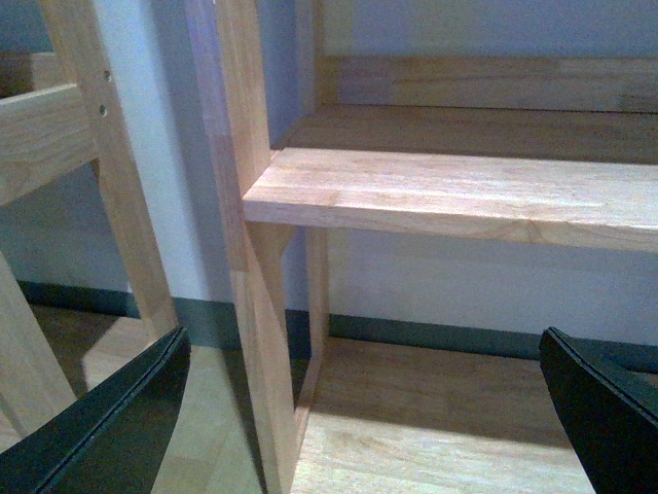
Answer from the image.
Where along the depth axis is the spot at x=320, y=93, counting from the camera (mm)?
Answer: 483 mm
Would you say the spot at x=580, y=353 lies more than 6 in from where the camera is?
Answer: Nope
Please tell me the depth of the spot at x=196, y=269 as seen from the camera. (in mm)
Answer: 705 mm
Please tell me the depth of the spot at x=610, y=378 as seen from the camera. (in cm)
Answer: 7.9 cm
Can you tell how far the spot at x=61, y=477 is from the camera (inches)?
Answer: 2.3 in
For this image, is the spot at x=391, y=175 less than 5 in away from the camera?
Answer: Nope
